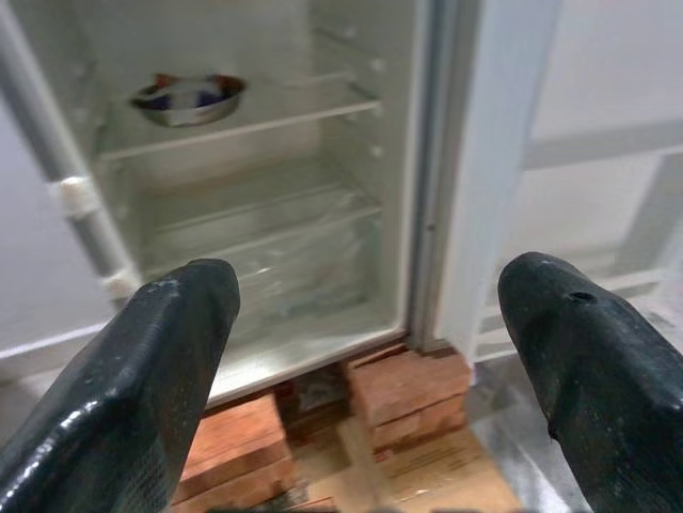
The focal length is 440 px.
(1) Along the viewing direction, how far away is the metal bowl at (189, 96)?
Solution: It's about 23.3in away.
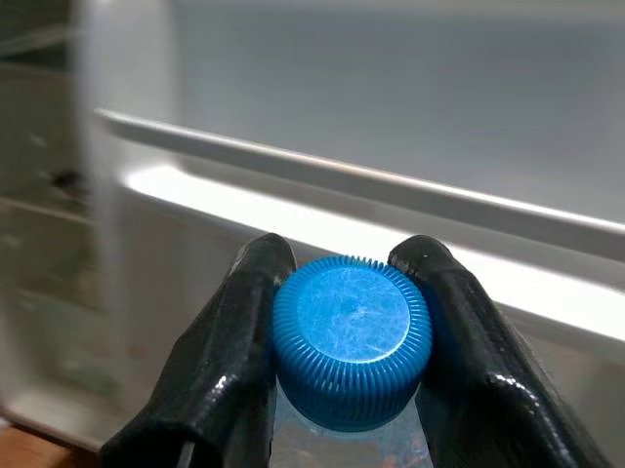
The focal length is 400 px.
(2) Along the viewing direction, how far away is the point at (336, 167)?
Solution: It's about 7.1in away.
